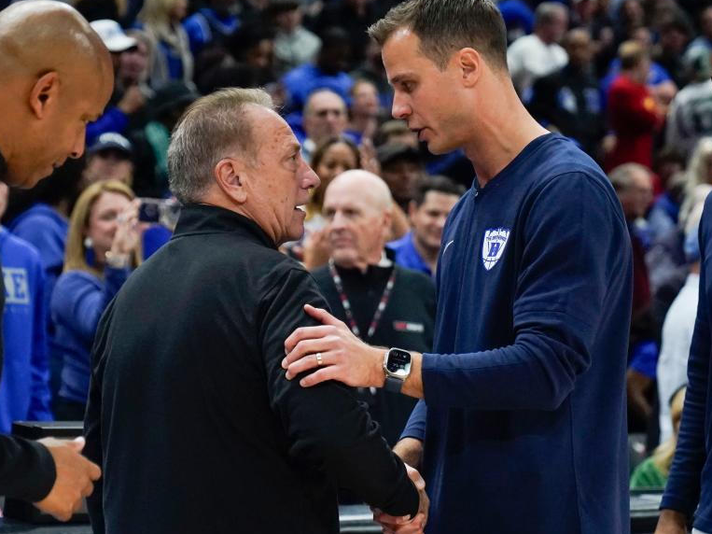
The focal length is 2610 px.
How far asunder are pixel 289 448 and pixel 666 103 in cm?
2249

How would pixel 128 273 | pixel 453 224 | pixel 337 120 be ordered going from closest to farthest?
pixel 453 224 → pixel 128 273 → pixel 337 120

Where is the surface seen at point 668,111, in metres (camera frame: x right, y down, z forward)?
(3.24, -1.61, 27.08)

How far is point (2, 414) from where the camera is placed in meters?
11.2

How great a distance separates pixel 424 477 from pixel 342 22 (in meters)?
19.6

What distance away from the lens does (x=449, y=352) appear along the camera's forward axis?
20.9 ft

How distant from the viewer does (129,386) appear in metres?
5.76

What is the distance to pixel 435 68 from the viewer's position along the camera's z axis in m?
6.22

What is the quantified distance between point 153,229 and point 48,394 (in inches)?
66.1

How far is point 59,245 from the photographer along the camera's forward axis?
44.6 ft

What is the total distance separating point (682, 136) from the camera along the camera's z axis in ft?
83.0

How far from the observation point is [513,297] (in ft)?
19.7

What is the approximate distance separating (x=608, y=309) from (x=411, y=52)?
0.78 meters

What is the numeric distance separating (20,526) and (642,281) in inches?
399

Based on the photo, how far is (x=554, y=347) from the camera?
562 cm

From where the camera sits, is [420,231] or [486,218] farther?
[420,231]

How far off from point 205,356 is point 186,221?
490 millimetres

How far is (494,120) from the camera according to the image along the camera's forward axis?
6.29 meters

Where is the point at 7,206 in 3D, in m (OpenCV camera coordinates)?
(-1.93, -0.33, 14.50)

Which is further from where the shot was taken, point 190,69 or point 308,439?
point 190,69

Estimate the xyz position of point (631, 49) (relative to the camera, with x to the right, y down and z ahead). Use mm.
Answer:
(2687, -2118, 25517)

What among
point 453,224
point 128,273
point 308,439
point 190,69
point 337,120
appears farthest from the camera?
point 190,69
